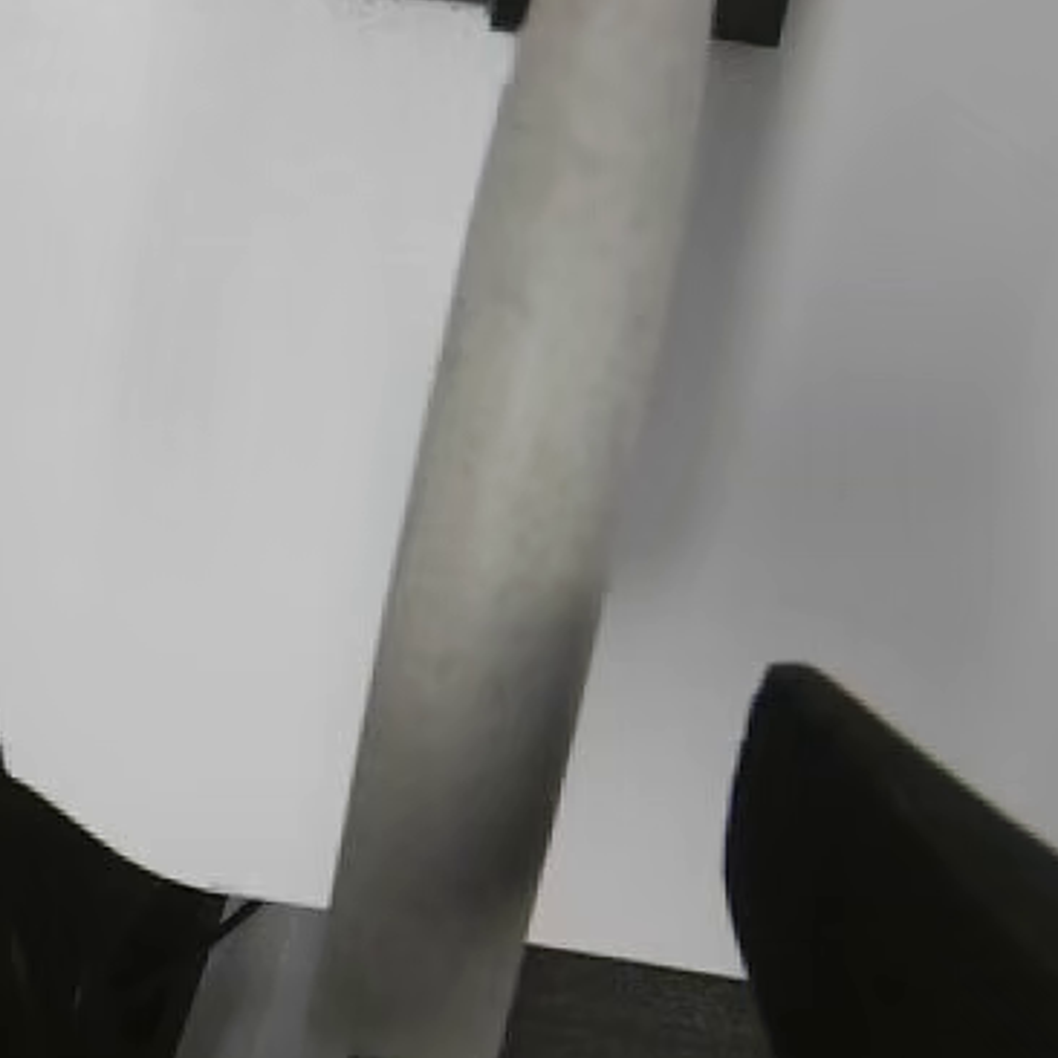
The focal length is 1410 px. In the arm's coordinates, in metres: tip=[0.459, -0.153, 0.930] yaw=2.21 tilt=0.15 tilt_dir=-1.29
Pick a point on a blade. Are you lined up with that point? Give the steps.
Blade: at (513, 492)
Spot straight below the gripper: (375, 777)
Error right in the image: about 0.012 m
Error up in the image: about 0.026 m
Image right, in the arm's axes = (cos(yaw), sin(yaw)) = (cos(2.21), sin(2.21)) = (-0.597, 0.803)
Image up, in the arm's axes = (-sin(yaw), cos(yaw)) = (-0.803, -0.597)
Move = error right * image right + error up * image up = 0.012 * (-0.597, 0.803) + 0.026 * (-0.803, -0.597) = (-0.028, -0.006) m
Goal = tip + move = (0.459, -0.153) + (-0.028, -0.006) = (0.431, -0.159) m
Distance to move = sqrt((-0.028)^2 + (-0.006)^2) = 0.029 m
Lined up (within 0.02 m)? 0.029 >= 0.02, so no
